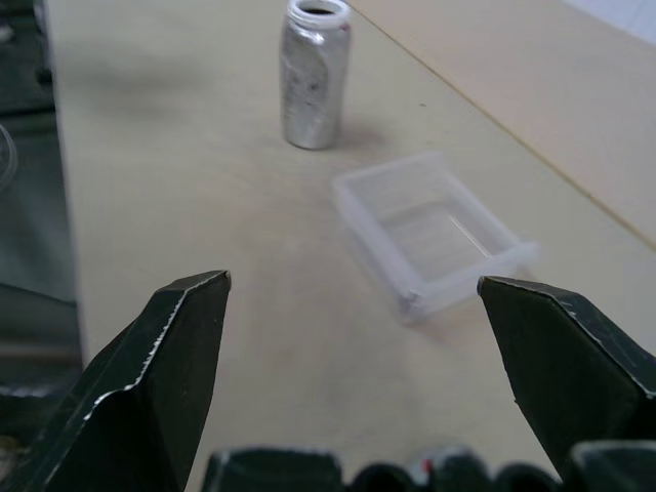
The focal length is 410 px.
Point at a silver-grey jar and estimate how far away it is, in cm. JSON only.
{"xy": [315, 45], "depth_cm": 28.7}
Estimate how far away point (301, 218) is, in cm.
29.6
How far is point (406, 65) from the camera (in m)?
0.472
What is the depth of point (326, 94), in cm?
31.0
